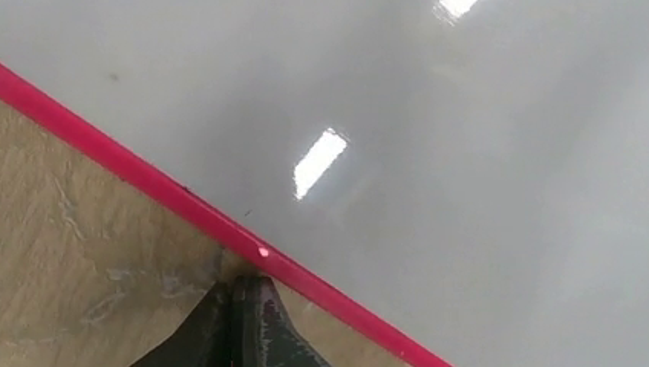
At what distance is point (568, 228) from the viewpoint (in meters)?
0.153

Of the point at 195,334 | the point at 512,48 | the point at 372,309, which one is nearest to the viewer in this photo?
the point at 195,334

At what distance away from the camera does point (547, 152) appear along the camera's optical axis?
14.3cm

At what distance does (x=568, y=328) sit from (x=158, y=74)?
117mm

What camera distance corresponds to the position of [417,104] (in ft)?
0.436

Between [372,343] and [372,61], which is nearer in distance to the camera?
[372,61]

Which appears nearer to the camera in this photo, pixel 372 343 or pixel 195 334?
pixel 195 334

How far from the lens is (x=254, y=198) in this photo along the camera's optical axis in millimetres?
136

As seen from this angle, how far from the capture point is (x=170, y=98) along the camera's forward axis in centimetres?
12.4

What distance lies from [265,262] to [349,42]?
0.051m

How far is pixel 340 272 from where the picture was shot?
14.7 cm

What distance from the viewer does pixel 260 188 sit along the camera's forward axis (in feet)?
0.443

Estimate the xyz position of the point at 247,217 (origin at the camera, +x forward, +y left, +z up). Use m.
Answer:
(0.137, 0.016, -0.007)

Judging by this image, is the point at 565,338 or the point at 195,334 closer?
the point at 195,334

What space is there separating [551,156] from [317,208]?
0.051 meters

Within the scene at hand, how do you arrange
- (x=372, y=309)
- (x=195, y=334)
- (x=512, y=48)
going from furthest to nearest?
1. (x=372, y=309)
2. (x=512, y=48)
3. (x=195, y=334)

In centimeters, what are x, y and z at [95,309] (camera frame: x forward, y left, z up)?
(14.2, 5.1, -2.8)

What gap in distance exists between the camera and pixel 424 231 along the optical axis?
0.480ft

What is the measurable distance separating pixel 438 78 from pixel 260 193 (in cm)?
4.2

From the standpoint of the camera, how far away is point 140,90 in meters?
0.122

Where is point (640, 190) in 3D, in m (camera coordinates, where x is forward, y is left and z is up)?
(0.152, -0.071, -0.002)

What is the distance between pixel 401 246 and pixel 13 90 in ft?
0.282
